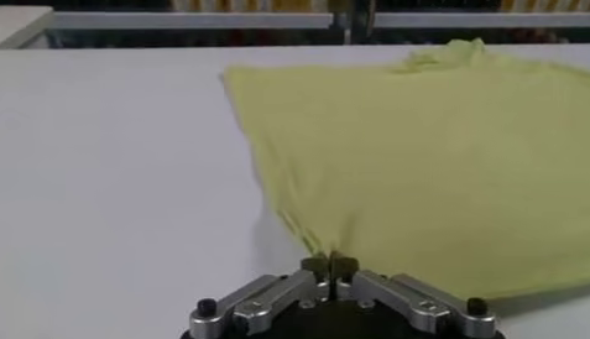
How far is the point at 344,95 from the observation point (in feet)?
1.556

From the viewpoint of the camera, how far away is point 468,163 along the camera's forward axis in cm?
36.0

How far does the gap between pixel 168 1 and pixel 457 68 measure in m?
0.788

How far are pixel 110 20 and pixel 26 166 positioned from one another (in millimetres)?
801

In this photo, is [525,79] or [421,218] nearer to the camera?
[421,218]

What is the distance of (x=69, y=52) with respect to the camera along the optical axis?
572 millimetres

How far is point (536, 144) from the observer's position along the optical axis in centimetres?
39.6

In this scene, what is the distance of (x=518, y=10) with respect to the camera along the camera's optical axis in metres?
1.205

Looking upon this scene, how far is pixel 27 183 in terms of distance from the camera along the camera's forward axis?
0.319 m

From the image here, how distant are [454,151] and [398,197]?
9.9 centimetres

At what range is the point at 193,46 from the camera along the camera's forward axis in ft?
4.087

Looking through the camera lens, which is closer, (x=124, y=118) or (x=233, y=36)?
(x=124, y=118)

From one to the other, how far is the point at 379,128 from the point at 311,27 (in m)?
0.778

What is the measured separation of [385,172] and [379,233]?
0.256 feet

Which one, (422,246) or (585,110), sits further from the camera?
(585,110)

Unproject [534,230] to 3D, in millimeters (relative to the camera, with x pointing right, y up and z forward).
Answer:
(171, -44, 286)

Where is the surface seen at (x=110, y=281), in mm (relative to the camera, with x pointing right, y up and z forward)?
(-109, -66, 243)

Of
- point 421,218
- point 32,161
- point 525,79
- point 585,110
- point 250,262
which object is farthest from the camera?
point 525,79

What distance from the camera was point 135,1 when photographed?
3.374ft

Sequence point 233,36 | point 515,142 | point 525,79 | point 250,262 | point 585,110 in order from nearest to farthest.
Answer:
point 250,262, point 515,142, point 585,110, point 525,79, point 233,36

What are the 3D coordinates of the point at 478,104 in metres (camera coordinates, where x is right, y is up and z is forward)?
(0.213, 0.075, 0.467)

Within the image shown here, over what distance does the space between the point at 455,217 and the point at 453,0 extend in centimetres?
107.3

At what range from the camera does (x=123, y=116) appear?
1.380 feet
